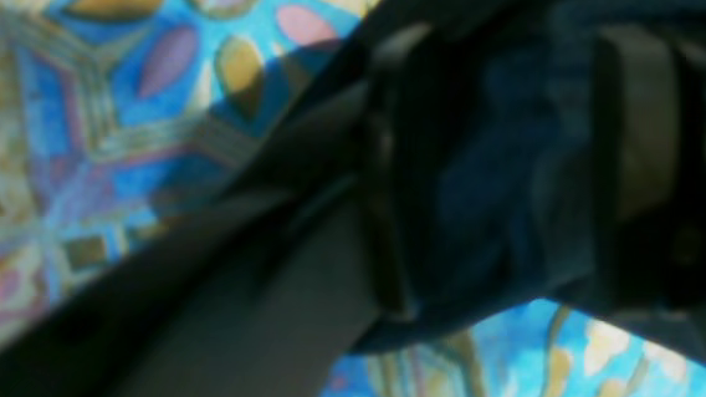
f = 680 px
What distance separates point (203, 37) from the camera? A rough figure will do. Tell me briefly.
Around 16 cm.
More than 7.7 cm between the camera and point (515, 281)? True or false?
true
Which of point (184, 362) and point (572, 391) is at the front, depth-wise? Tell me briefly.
Point (184, 362) is closest.
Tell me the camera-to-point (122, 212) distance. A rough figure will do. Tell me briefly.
It's 17 cm away.
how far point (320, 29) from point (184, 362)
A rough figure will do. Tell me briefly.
Straight line: 10 cm.
